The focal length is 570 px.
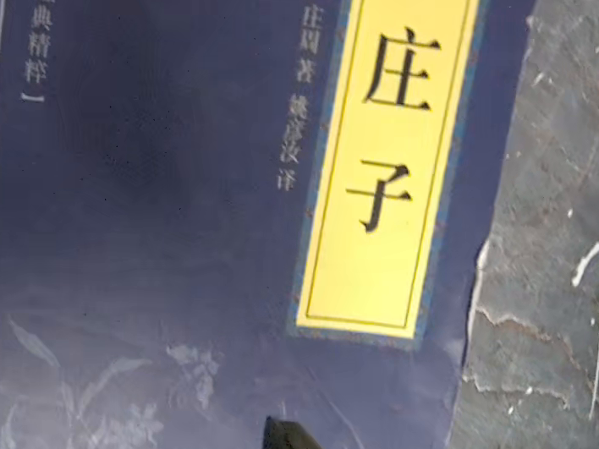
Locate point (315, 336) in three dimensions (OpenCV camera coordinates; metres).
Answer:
(0.002, 0.025, 0.153)

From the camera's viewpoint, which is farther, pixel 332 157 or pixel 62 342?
pixel 332 157

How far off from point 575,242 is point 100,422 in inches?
7.08

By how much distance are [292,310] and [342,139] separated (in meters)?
0.041

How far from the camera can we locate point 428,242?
16.4cm

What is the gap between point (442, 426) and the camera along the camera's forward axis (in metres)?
0.178

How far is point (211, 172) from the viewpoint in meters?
0.132

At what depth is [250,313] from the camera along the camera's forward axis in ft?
0.470

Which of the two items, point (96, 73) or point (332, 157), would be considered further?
point (332, 157)

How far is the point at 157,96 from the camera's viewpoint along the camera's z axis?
12.2cm

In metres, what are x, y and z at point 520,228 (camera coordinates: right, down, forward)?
(0.067, -0.001, 0.223)

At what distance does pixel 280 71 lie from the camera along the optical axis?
0.444 feet

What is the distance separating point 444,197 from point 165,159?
0.243ft

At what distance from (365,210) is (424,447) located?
64mm

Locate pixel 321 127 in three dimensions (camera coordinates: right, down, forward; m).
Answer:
(0.004, -0.022, 0.143)

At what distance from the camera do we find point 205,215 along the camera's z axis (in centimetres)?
13.3

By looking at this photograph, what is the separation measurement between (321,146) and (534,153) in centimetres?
10.1

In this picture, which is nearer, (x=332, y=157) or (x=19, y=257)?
(x=19, y=257)

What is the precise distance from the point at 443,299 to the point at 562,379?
0.349ft

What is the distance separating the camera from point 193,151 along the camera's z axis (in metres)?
0.129

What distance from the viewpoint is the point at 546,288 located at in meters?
0.239
